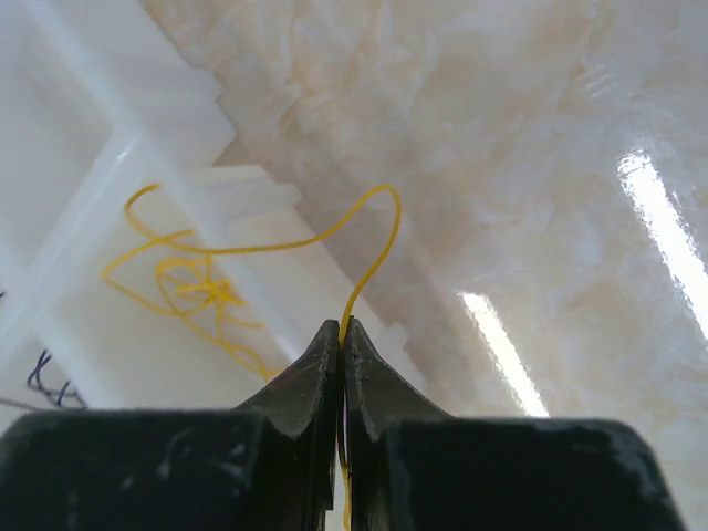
the point at (520, 328) distance from lens: 20 centimeters
the point at (652, 428) observed depth: 19 centimeters
the point at (413, 63)–the point at (608, 193) distance: 10 centimeters
viewer distance to the point at (112, 53): 17 centimeters
camera range to the point at (608, 193): 18 centimeters
estimated depth of the point at (190, 77): 21 centimeters
